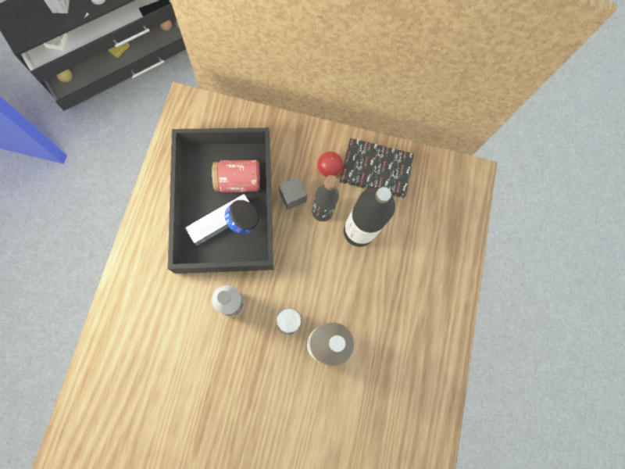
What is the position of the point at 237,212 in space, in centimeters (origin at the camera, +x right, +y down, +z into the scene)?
(-19.0, -5.6, 111.1)

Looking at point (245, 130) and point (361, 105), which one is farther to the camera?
point (361, 105)

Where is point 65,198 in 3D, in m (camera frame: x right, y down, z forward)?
(-1.201, -0.176, 2.139)

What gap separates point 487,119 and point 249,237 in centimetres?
81.0

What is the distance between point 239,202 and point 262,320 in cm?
31.3

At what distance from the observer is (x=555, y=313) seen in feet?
7.087

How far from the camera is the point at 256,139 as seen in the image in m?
1.240

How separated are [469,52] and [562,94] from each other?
5.667ft

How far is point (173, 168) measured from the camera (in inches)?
45.41

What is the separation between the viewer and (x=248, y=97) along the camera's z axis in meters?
1.558

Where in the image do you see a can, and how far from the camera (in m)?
(241, 216), 1.115 m

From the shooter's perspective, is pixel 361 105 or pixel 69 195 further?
pixel 69 195

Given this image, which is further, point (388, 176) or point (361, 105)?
point (361, 105)

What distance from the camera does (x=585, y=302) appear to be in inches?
85.94

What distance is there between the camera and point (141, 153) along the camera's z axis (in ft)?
7.287

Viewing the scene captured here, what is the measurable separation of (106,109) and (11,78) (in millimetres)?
520

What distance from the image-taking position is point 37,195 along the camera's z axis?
2.133 metres

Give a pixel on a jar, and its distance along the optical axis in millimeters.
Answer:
(288,320), 1037 millimeters

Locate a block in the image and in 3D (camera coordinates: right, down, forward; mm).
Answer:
(293, 193), at (-51, -110, 1176)

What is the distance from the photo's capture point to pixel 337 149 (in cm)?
127.9
